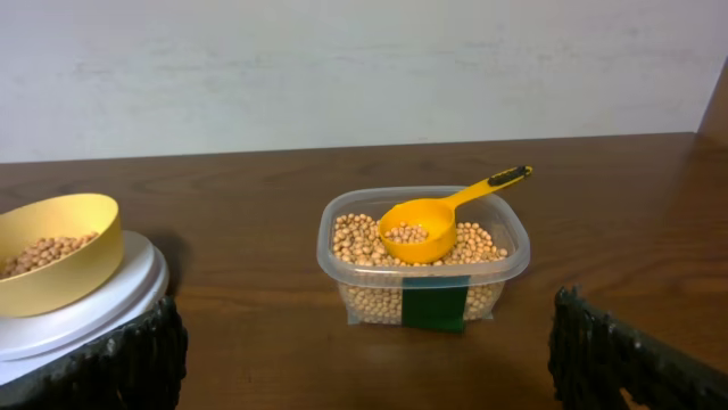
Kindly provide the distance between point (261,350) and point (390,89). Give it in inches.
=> About 16.8 inches.
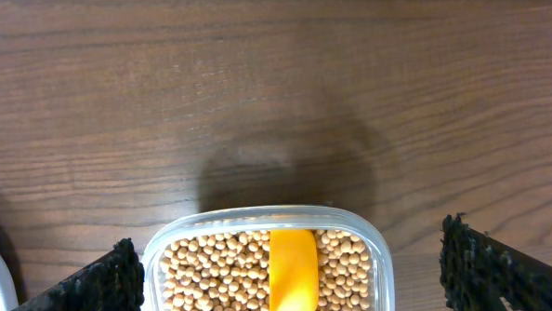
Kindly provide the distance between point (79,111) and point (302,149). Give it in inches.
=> About 7.3 inches.
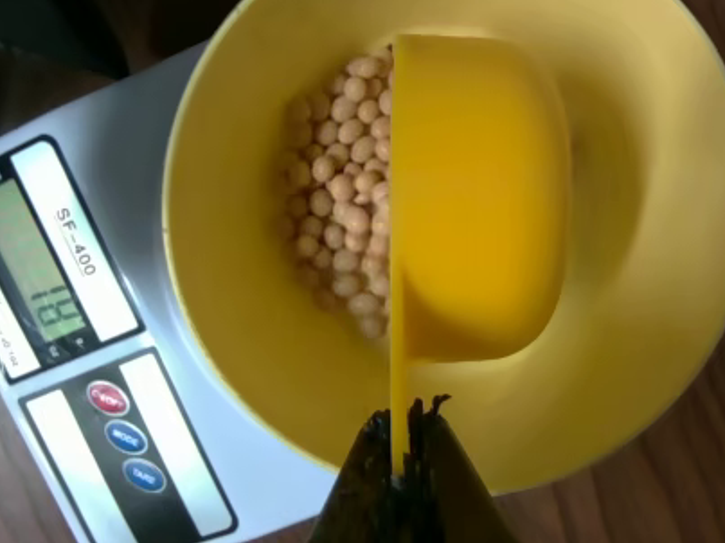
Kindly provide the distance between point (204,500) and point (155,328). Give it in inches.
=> About 2.4 inches.
